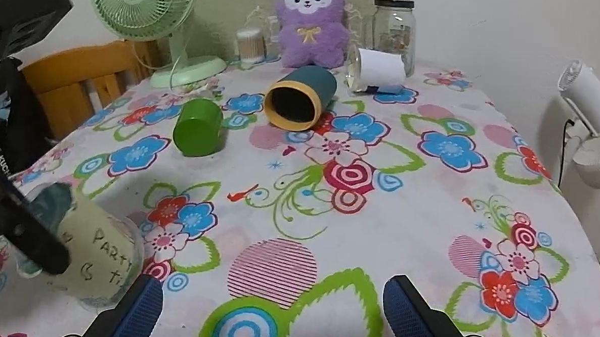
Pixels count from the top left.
**Question:** Sorting the green cup @ <197, 130> and the purple plush toy @ <309, 5> by pixel x in descending order, which comes first, the purple plush toy @ <309, 5> or the green cup @ <197, 130>?
**Answer:** the purple plush toy

**Question:** Which side of the green cup @ <197, 130>, left or right in the camera view, faces away from the purple plush toy @ <309, 5>?
**Answer:** left

**Question:** Moving your eyes downward from the top of the picture, which do you hit first: the green cup @ <197, 130> or the purple plush toy @ <309, 5>?
**Answer:** the purple plush toy

**Question:** Suppose both were swapped for identical balls at the same spots. Which ball would appear tinier, the purple plush toy @ <309, 5> or the green cup @ <197, 130>?
**Answer:** the purple plush toy

